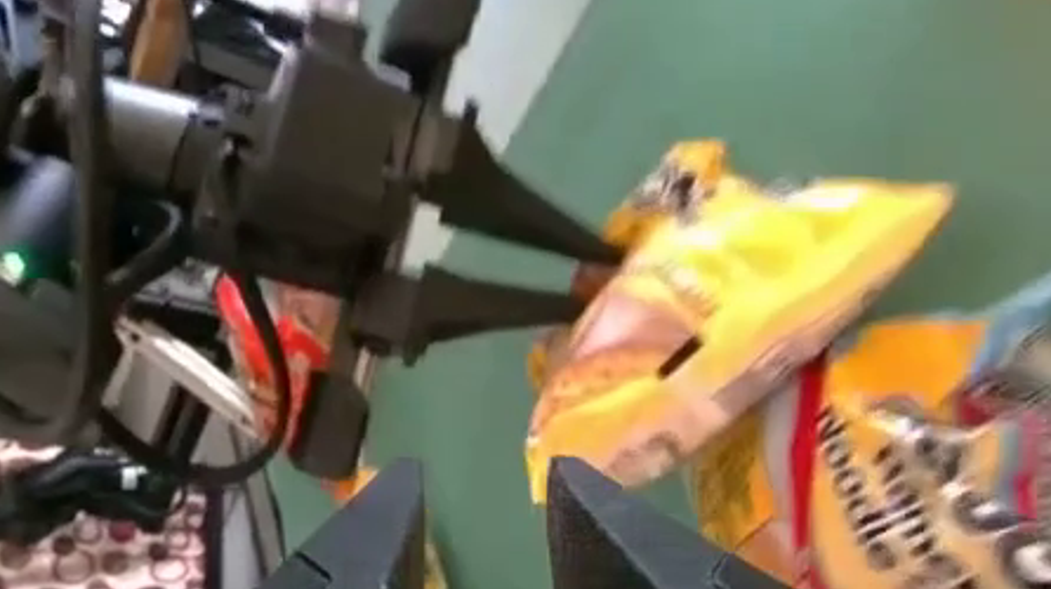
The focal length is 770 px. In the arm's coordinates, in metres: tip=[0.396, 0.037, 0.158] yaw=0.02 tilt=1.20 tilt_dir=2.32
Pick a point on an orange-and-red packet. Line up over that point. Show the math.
Orange-and-red packet: pixel (953, 512)
Where the gripper would land: (921, 565)
Error right in the picture ≈ 0.009 m
Error up in the picture ≈ 0.010 m
Picture right, in the arm's axes = (cos(yaw), sin(yaw)) = (cos(0.02), sin(0.02)) = (1.000, 0.020)
Picture up, in the arm's axes = (-sin(yaw), cos(yaw)) = (-0.020, 1.000)
Move = error right × picture right + error up × picture up = 0.009 × (1.000, 0.020) + 0.010 × (-0.020, 1.000) = (0.009, 0.010) m
Target = tip + move = (0.396, 0.037) + (0.009, 0.010) = (0.405, 0.047) m
Distance to move = √(0.009² + 0.010²) = 0.013 m
Lined up before moving (within 0.02 m)? 0.013 < 0.02, so yes
